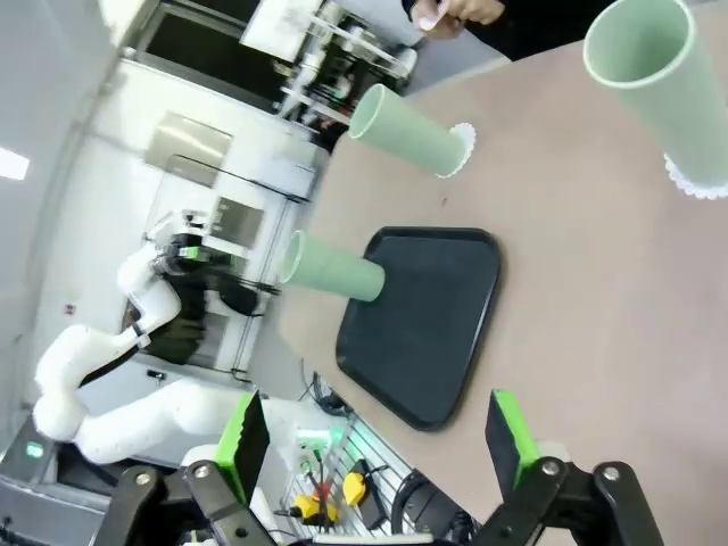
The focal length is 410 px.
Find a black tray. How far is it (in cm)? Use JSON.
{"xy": [407, 344], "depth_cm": 58.1}
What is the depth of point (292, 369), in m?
3.275
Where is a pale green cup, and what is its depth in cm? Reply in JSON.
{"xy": [316, 266], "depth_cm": 61.5}
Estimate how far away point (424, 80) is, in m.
2.713
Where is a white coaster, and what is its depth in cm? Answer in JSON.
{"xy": [463, 130], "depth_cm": 60.9}
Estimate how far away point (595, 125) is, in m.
0.386
